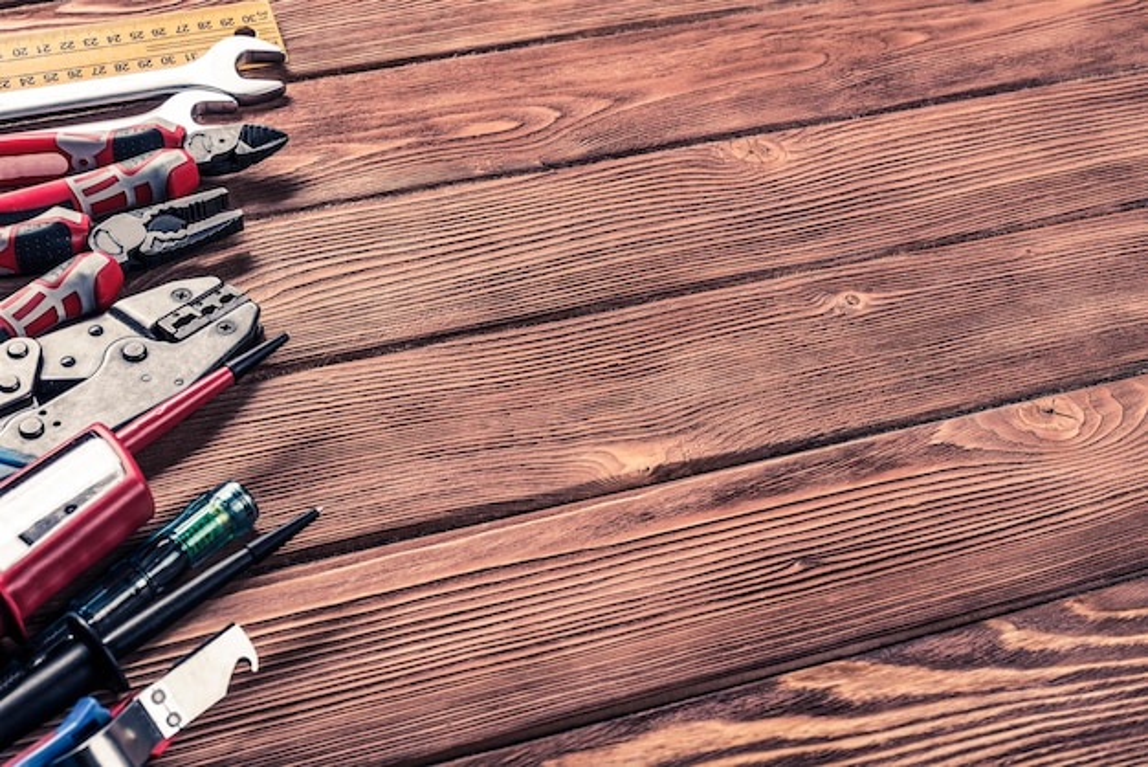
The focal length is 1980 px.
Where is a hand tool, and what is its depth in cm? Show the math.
Location: (169, 112)
Opposite edges: (68, 131), (237, 101)
Size in the image = sqrt((237 - 68)**2 + (131 - 101)**2) = 172 px
True size ~ 5.0 cm
Distance from the camera = focal length * true size / size in the image = 1980 * 5.0 / 172 = 57.6 cm
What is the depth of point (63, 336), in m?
0.510
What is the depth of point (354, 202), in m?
0.562
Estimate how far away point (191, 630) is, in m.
0.481
